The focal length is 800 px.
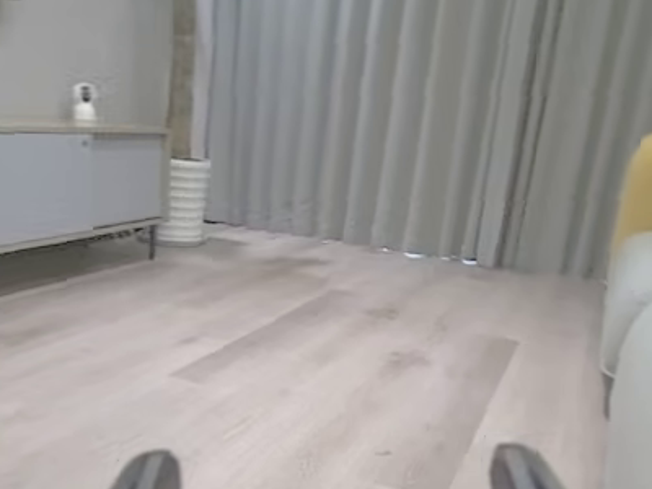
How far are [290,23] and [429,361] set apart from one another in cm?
241.4

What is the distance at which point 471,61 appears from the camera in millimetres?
3852

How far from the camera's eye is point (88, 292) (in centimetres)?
258.0

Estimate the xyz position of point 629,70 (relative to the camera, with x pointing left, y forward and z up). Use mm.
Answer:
(-1323, 3652, 738)

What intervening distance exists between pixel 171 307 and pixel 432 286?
1155 millimetres

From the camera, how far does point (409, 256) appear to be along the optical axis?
390.3 centimetres

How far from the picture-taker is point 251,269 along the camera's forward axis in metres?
3.215

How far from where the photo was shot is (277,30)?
414.9 centimetres

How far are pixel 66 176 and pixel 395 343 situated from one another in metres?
1.195

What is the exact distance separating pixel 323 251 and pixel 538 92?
1202mm

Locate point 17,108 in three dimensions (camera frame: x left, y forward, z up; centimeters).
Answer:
(109.0, 296.3, 47.0)

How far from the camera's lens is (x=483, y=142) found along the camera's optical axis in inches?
151.80

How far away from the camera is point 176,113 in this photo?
3566mm

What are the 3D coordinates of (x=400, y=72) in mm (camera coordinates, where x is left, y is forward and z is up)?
(-352, 3969, 785)

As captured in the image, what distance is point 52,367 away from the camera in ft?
6.070

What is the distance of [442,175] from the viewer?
3929mm

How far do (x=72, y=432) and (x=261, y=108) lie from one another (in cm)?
290.3
